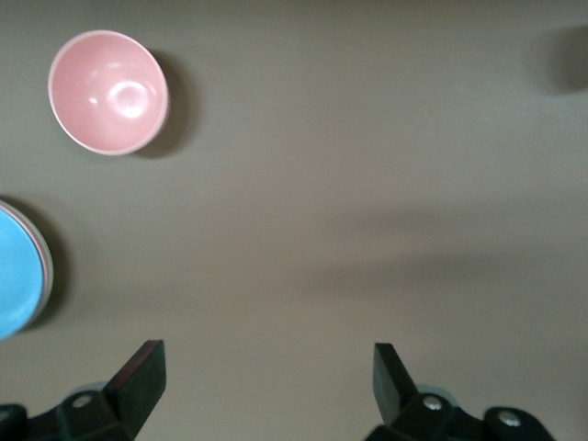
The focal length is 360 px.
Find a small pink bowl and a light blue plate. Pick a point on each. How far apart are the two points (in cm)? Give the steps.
Small pink bowl: pixel (108, 96), depth ≈ 44.4 cm
Light blue plate: pixel (25, 259), depth ≈ 48.2 cm
Gap in the image plane ≈ 24.9 cm
Depth gap = 48.2 - 44.4 = 3.8 cm
Total distance = √(gap in the image plane² + depth gap²) = √(24.9² + 3.8²) = 25.2 cm
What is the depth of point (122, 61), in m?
0.430
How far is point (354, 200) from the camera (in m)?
0.475
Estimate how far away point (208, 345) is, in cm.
51.3
